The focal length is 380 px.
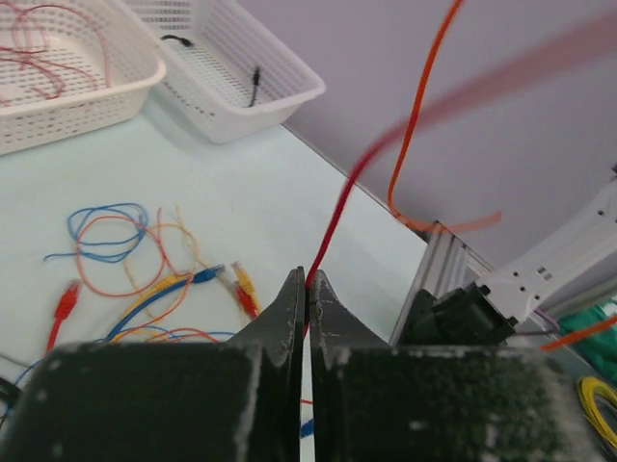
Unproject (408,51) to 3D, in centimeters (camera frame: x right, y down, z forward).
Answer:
(16.6, -31.5, 64.6)

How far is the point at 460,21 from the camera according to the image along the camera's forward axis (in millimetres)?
591

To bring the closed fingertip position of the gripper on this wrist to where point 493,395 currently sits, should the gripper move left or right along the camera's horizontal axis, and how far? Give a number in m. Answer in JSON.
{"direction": "right", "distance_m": 0.017}

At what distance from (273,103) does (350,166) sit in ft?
0.90

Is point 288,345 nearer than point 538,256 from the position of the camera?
Yes

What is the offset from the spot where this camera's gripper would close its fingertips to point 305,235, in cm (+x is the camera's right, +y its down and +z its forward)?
(-0.9, -1.5, 44.4)

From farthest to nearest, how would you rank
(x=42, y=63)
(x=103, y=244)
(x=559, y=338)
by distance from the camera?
(x=559, y=338), (x=42, y=63), (x=103, y=244)

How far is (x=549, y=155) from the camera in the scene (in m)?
0.63

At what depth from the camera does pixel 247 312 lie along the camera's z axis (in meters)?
0.47

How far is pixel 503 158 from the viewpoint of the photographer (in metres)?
0.67

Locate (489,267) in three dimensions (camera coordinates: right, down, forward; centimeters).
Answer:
(36.9, 6.9, 78.0)

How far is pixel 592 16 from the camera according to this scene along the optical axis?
0.52m

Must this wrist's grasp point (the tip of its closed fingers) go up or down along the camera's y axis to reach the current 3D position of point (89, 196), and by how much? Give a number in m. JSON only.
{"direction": "up", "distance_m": 0.063}

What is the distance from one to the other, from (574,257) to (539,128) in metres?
0.30

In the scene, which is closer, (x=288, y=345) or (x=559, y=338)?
(x=288, y=345)

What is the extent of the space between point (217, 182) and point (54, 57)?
12.01 inches

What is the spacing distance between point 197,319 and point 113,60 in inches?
17.21

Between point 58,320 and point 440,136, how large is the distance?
25.45 inches

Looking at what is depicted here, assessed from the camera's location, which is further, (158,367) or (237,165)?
(237,165)

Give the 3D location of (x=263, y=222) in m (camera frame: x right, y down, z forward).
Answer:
(-0.072, -0.017, 0.567)

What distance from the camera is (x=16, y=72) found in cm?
50.9

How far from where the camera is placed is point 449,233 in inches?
31.20

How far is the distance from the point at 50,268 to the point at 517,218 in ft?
2.44

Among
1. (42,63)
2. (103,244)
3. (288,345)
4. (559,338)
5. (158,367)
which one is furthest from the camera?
(559,338)

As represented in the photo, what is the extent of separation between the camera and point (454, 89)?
64.6 centimetres

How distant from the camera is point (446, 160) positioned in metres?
0.72

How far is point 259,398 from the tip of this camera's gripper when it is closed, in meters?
0.11
